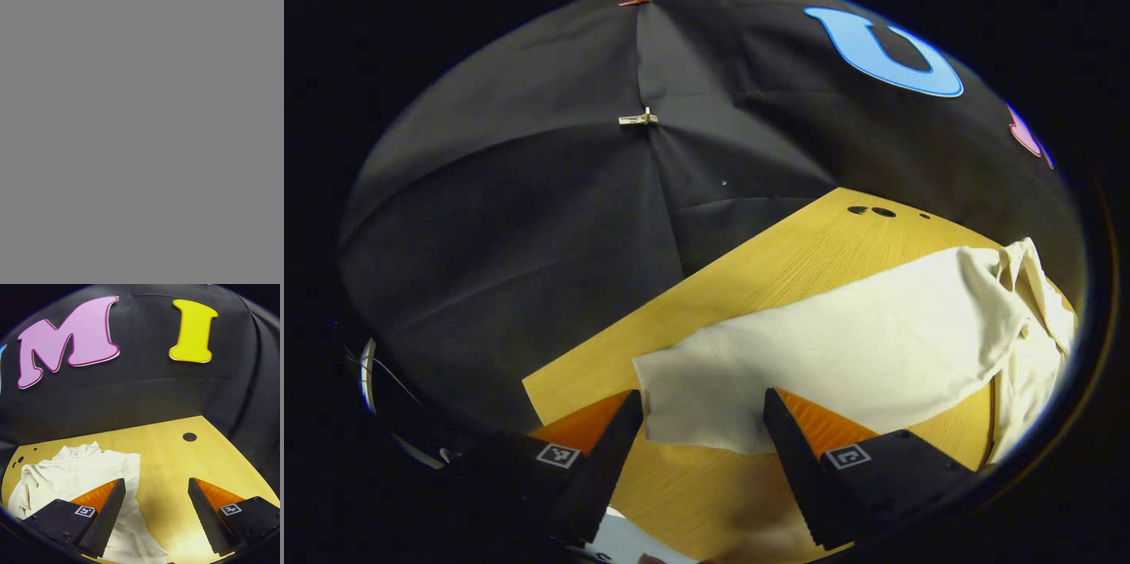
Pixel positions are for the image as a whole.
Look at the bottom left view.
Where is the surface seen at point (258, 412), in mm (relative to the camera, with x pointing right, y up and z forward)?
(546, 70, 380)

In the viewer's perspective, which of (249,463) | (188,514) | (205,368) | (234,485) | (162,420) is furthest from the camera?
(162,420)

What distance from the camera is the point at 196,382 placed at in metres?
0.426

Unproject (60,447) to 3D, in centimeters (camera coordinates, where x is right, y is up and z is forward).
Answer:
(-36.7, -11.6, 47.4)

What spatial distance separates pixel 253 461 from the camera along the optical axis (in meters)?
0.434

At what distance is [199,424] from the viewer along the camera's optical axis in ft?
1.650

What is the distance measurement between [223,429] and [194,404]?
0.824 feet

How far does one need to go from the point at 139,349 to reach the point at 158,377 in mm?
129

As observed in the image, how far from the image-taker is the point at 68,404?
15.20 inches

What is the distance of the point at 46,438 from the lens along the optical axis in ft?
1.612

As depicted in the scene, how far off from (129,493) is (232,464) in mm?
313

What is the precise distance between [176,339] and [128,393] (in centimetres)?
26.9

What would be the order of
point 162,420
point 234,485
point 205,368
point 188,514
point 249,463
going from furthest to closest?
point 162,420 → point 205,368 → point 249,463 → point 234,485 → point 188,514

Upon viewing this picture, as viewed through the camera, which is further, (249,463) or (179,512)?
(249,463)

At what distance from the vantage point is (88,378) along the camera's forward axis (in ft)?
1.124

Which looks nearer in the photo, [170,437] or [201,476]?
[201,476]

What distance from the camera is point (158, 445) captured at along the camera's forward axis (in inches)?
16.80

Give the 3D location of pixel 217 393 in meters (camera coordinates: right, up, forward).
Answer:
(0.347, 0.162, 0.471)

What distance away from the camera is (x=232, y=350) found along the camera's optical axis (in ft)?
1.046

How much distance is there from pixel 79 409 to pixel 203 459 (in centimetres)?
46.3

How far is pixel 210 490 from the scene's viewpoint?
9.1 centimetres

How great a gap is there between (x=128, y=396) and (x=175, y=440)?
0.808ft

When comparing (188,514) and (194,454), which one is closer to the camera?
(188,514)
